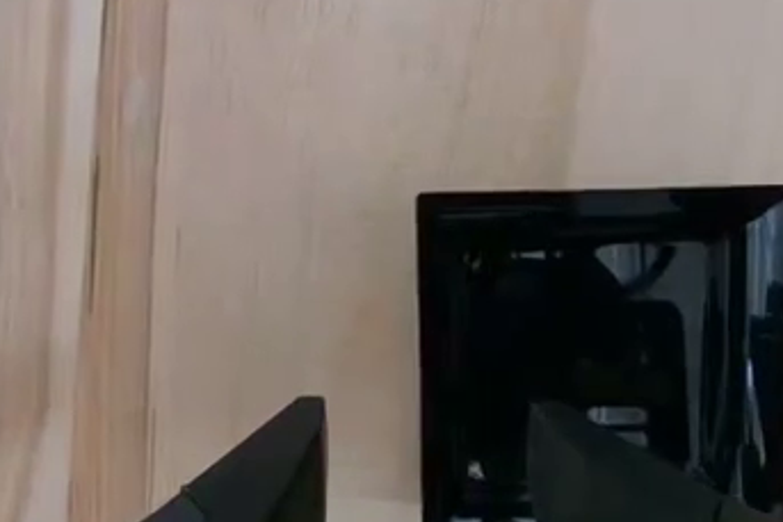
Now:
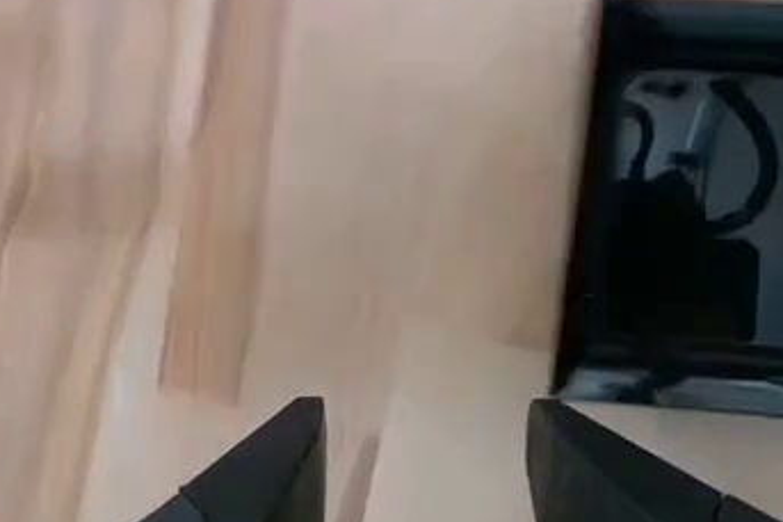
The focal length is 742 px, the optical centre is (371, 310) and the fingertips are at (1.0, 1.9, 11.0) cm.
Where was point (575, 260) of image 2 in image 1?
[426, 415]
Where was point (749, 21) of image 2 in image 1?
[553, 207]
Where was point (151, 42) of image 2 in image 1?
[33, 256]
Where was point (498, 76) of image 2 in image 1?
[347, 269]
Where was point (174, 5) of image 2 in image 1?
[53, 224]
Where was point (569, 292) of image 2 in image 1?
[426, 445]
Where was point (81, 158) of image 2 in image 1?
out of view
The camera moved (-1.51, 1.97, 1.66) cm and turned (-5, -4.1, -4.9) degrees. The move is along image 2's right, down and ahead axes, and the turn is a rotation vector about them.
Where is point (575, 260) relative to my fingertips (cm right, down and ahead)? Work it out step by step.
Same point in image 1: (426, 415)
Lens distortion: small
With the camera's turn undone = (426, 415) rotated by (5, 4.1, 4.9) degrees = (473, 357)
Disparity in x = 473 - 575 = -102 px
Pixels from centre = 473 - 371 = 102 px
Depth = (focal length · move right - pixels from centre · move ahead) / disparity = (742 · (-1.51) - 102 · 1.66) / (-102) = (-1120.42 - 169.32) / (-102) = -1289.74 / (-102) = 12.6 cm
Right of the camera = (x - centre x) · depth / focal length = (575 - 371) · 12.6 / 742 = 3.5 cm
Down from the camera = (y - centre y) · depth / focal length = (260 - 310) · 12.6 / 742 = -0.8 cm
Offset = (right, down, depth) - fingertips = (3.5, -0.8, 12.6) - (1.0, 1.9, 11.0) = (2.5, -2.7, 1.6) cm
Between the fingers? no
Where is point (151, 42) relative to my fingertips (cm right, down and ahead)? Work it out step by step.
Same point in image 1: (33, 256)
Lens distortion: small
With the camera's turn undone = (33, 256) rotated by (5, 4.1, 4.9) degrees = (100, 167)
Disparity in y = 167 - 42 = 125 px
Pixels from centre = 167 - 310 = -143 px
Depth = (focal length · move down - pixels from centre · move ahead) / disparity = (742 · 1.97 - (-143) · 1.66) / 125 = (1461.74 - (-237.38)) / 125 = 1699.12 / 125 = 13.6 cm
Right of the camera = (x - centre x) · depth / focal length = (151 - 371) · 13.6 / 742 = -4.0 cm
Down from the camera = (y - centre y) · depth / focal length = (42 - 310) · 13.6 / 742 = -4.9 cm
Offset = (right, down, depth) - fingertips = (-4.0, -4.9, 13.6) - (1.0, 1.9, 11.0) = (-5.0, -6.8, 2.6) cm
Between the fingers? no
